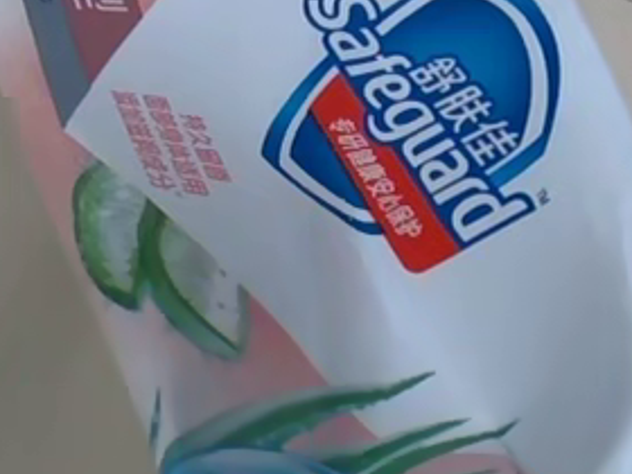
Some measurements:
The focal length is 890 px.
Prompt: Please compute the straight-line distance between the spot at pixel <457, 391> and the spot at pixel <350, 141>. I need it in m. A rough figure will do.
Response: 0.03 metres

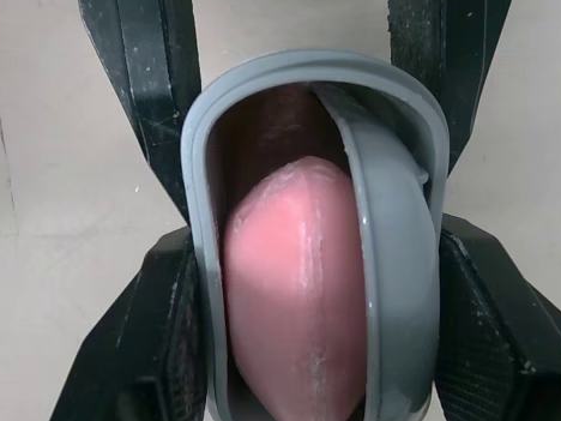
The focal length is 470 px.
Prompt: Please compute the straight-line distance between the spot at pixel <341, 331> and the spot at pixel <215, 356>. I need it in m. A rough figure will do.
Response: 0.02 metres

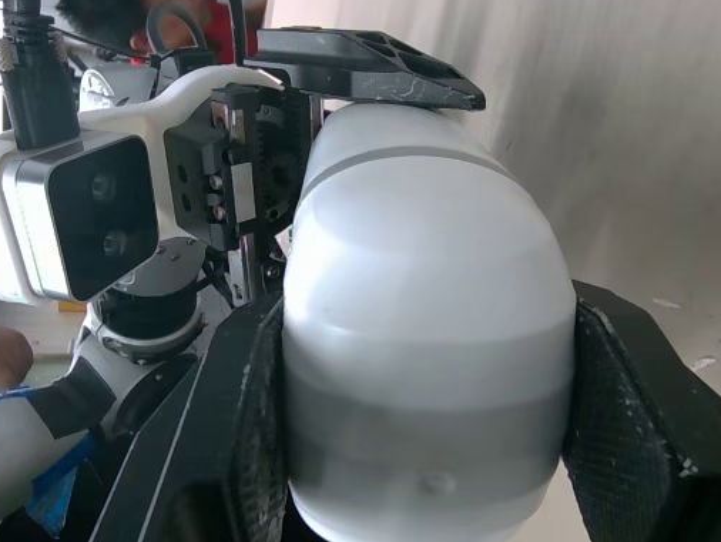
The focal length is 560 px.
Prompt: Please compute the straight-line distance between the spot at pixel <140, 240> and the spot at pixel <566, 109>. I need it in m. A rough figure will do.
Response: 0.14 metres

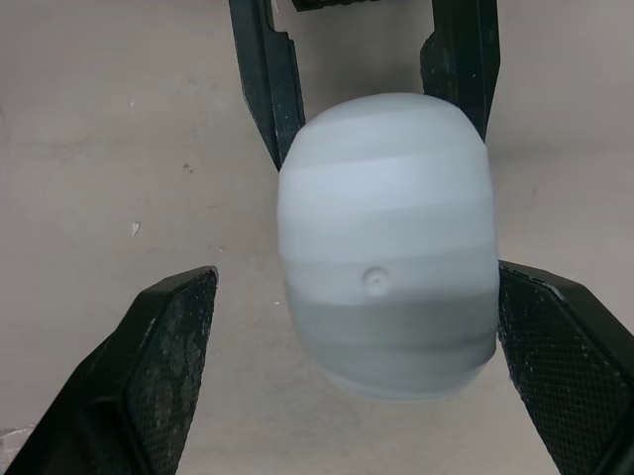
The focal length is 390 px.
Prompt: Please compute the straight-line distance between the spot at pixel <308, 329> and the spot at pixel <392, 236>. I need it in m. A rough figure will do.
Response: 0.03 metres

